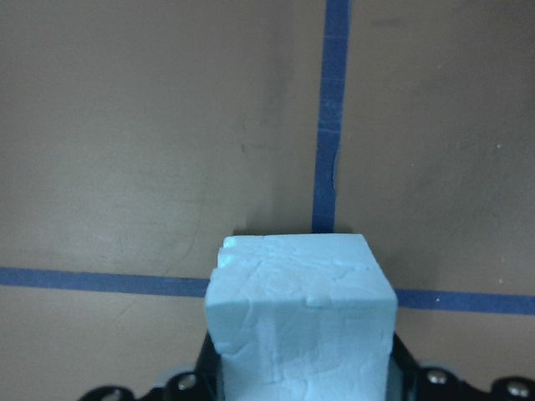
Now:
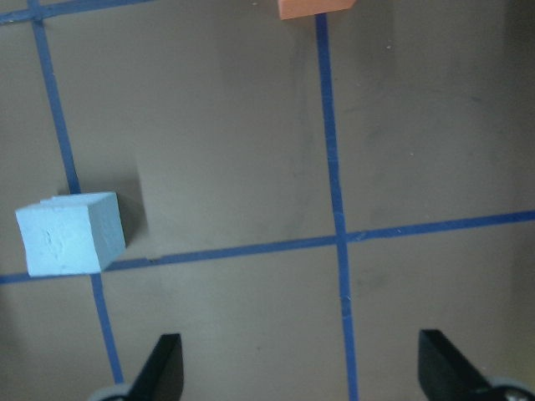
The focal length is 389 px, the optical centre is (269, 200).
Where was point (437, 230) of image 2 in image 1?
[513, 310]
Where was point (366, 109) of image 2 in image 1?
[422, 26]
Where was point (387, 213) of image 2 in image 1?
[420, 260]
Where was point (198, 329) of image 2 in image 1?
out of view
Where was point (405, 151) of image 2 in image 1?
[487, 138]
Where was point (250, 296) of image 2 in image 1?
[125, 369]
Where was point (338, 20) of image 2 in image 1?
out of view
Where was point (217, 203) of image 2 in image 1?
[77, 178]
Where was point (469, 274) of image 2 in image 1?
out of view
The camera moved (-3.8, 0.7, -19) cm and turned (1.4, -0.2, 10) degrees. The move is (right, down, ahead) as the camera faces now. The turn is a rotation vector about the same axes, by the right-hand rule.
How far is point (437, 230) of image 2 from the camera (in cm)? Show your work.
In image 1: (513, 310)
Lens distortion: small
Corrected for the turn = (513, 310) rotated by (-1.4, 0.2, -10) degrees = (533, 276)
Parallax in x = 533 - 437 = 96 px
Pixels from centre = 533 - 269 = 264 px
Depth = (focal length × move right - pixels from centre × move ahead) / parallax = (389 × (-3.8) - 264 × (-19)) / 96 = (-1478.2 - (-5016)) / 96 = 3537.8 / 96 = 36.9 cm
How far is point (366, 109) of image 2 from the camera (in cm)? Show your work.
In image 1: (422, 26)
Lens distortion: small
Corrected for the turn = (422, 26) rotated by (-1.4, 0.2, -10) degrees = (390, 13)
Parallax in y = 13 - 109 = -96 px
Pixels from centre = 13 - 200 = -187 px
Depth = (focal length × move down - pixels from centre × move ahead) / parallax = (389 × 0.7 - (-187) × (-19)) / (-96) = (272.3 - 3553) / (-96) = -3280.7 / (-96) = 34.2 cm
